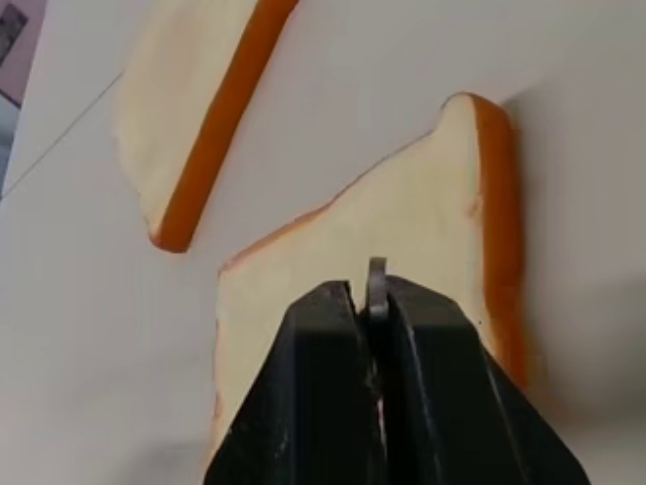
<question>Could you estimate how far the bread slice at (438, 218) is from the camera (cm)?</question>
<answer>16.1 centimeters</answer>
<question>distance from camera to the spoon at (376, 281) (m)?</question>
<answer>0.094 meters</answer>
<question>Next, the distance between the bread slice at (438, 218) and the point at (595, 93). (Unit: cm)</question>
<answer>3.9 centimeters</answer>
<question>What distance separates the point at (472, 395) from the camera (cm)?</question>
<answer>7.1 centimeters</answer>
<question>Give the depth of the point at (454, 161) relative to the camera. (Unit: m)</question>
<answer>0.162 meters</answer>
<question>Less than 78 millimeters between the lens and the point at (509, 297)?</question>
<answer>no</answer>
